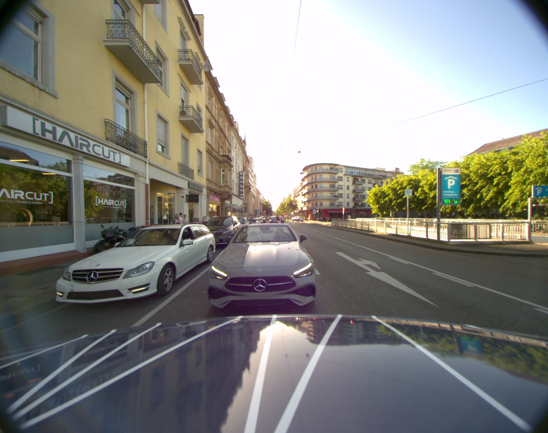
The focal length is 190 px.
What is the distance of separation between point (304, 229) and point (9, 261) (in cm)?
2021

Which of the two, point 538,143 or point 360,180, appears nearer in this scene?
point 538,143

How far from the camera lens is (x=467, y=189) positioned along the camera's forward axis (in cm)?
1931

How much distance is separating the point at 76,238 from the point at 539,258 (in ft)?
54.3

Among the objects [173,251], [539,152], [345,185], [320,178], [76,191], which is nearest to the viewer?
[173,251]

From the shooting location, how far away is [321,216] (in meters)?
65.5

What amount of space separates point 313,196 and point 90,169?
57.3 meters

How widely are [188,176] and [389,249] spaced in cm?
1438

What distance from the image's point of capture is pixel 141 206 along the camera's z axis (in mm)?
9814

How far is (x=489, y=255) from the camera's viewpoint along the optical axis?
24.9 ft

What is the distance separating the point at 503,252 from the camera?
7974 millimetres

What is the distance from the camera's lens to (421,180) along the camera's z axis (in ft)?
87.4

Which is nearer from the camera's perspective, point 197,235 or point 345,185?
point 197,235

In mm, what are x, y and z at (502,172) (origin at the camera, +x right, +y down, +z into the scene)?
(19844, -4028, 16798)

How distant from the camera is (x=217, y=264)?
138 inches

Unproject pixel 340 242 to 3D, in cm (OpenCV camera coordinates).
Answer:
(417, 149, 1216)

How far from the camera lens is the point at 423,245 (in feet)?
33.7

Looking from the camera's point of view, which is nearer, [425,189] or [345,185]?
[425,189]

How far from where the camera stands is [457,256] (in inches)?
319

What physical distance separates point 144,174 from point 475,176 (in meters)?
27.1

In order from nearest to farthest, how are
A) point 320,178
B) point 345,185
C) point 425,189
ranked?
1. point 425,189
2. point 320,178
3. point 345,185

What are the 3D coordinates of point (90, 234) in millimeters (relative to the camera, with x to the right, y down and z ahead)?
(-6976, 608, 7281)

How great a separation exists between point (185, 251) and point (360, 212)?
70.1 meters
